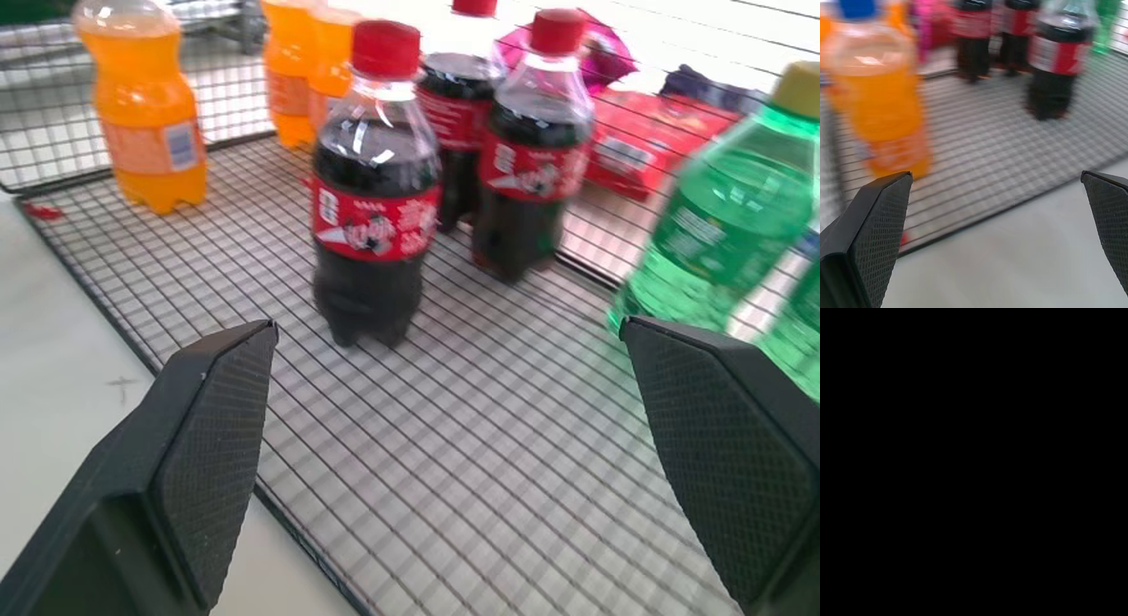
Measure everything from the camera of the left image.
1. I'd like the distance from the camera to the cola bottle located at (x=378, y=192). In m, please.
roughly 0.227 m
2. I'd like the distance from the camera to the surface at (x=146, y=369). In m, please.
roughly 0.266 m
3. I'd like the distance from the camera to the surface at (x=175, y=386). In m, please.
roughly 0.070 m
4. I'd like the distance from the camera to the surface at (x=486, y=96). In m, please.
roughly 0.303 m
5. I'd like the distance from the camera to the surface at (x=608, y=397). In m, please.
roughly 0.286 m
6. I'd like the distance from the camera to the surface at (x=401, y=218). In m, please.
roughly 0.237 m
